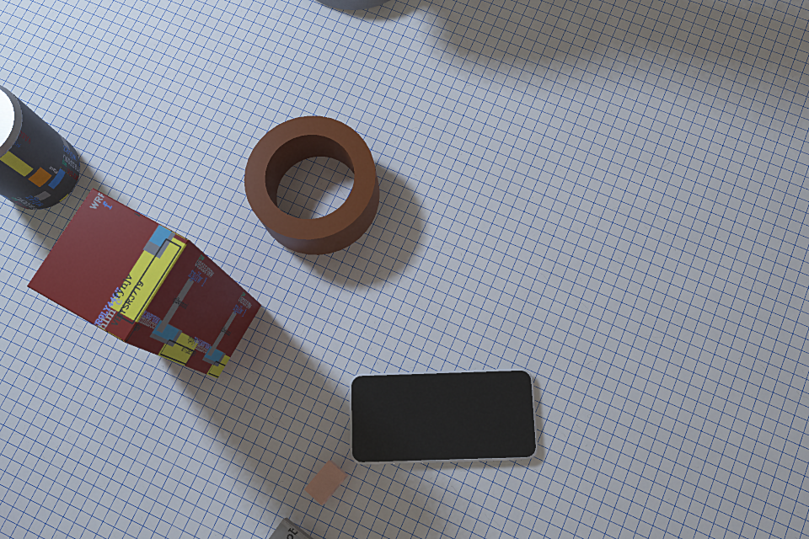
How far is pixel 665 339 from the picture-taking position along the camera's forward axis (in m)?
0.642

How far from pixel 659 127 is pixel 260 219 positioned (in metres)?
0.366

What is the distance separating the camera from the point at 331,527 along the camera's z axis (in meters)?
0.617

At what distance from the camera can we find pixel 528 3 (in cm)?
72.7

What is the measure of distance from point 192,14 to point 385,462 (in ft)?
1.523

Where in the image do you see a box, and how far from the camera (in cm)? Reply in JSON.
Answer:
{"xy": [146, 285], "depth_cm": 46.5}

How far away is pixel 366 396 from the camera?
633mm

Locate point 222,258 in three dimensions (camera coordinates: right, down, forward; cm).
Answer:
(-16.2, -1.0, 67.8)

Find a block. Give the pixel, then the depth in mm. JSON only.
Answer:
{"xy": [326, 482], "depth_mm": 608}

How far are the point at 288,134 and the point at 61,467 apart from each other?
339 millimetres

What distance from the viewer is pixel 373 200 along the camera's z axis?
651mm

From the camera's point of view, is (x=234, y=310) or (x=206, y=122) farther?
(x=206, y=122)

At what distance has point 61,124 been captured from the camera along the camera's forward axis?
2.354ft

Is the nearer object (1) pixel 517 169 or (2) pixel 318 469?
(2) pixel 318 469

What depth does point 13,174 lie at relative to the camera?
0.622 meters

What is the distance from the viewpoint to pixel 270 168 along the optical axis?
0.657 metres

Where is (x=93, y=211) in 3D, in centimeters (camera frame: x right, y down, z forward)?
(-19.6, -3.6, 47.9)

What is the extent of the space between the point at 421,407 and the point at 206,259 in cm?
22.4

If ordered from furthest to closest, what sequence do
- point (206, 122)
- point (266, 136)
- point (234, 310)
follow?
point (206, 122) > point (266, 136) > point (234, 310)
